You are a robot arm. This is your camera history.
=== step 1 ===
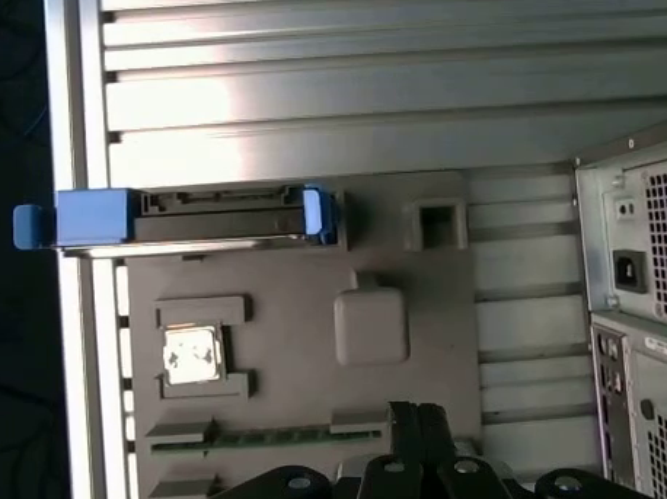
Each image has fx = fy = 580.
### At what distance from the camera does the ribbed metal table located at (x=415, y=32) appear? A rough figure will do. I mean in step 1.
~38 centimetres

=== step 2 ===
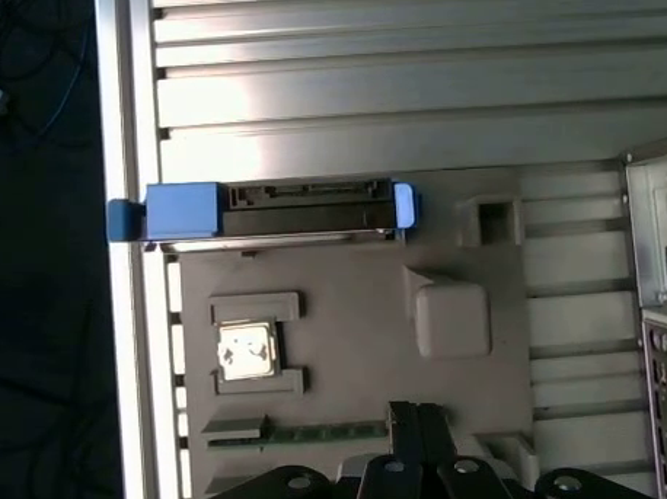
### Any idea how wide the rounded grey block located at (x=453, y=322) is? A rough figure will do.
~3 centimetres

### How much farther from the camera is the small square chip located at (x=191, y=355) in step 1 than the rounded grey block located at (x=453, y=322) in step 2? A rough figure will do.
12 centimetres

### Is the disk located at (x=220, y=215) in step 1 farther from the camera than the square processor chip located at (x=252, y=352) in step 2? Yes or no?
No

